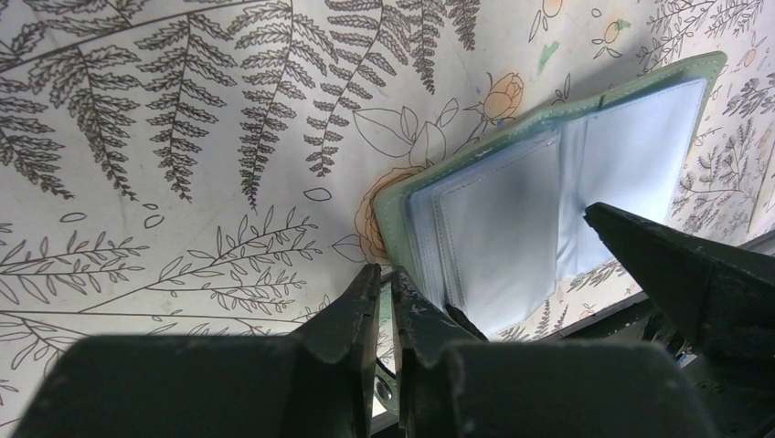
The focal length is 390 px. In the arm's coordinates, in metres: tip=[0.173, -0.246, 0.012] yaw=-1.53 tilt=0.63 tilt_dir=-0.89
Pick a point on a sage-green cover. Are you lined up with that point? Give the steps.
Sage-green cover: pixel (701, 66)
Going straight down, the gripper lands at: (378, 267)
Error right in the picture ~ 0.176 m
Error up in the picture ~ 0.064 m
Picture right, in the arm's axes = (cos(yaw), sin(yaw)) = (cos(-1.53), sin(-1.53)) = (0.041, -0.999)
Picture up, in the arm's axes = (-sin(yaw), cos(yaw)) = (0.999, 0.041)
Move = error right * picture right + error up * picture up = 0.176 * (0.041, -0.999) + 0.064 * (0.999, 0.041) = (0.071, -0.173) m
Goal = tip + move = (0.173, -0.246) + (0.071, -0.173) = (0.244, -0.419) m
Length of the move = sqrt(0.071**2 + (-0.173)**2) = 0.187 m
Lined up (within 0.02 m)? 0.187 >= 0.02, so no
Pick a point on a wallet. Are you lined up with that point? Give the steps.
Wallet: pixel (488, 236)
Going straight down, the gripper lands at: (378, 267)
Error right in the picture ~ 0.045 m
Error up in the picture ~ 0.006 m
Picture right, in the arm's axes = (cos(yaw), sin(yaw)) = (cos(-1.53), sin(-1.53)) = (0.041, -0.999)
Picture up, in the arm's axes = (-sin(yaw), cos(yaw)) = (0.999, 0.041)
Move = error right * picture right + error up * picture up = 0.045 * (0.041, -0.999) + 0.006 * (0.999, 0.041) = (0.008, -0.045) m
Goal = tip + move = (0.173, -0.246) + (0.008, -0.045) = (0.181, -0.291) m
Length of the move = sqrt(0.008**2 + (-0.045)**2) = 0.046 m
Lined up (within 0.02 m)? 0.046 >= 0.02, so no
